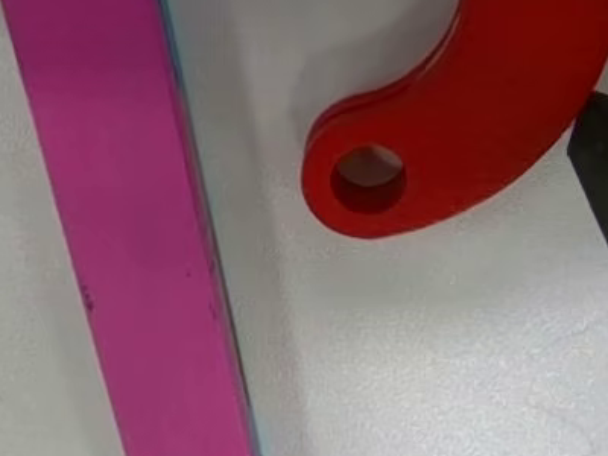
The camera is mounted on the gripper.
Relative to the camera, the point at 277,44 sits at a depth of 13.3 cm.
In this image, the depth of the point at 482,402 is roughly 15.9 cm.
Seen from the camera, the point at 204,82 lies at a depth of 13.6 cm.
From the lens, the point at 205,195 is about 14.3 cm away.
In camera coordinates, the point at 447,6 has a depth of 13.0 cm.
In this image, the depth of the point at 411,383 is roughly 15.8 cm.
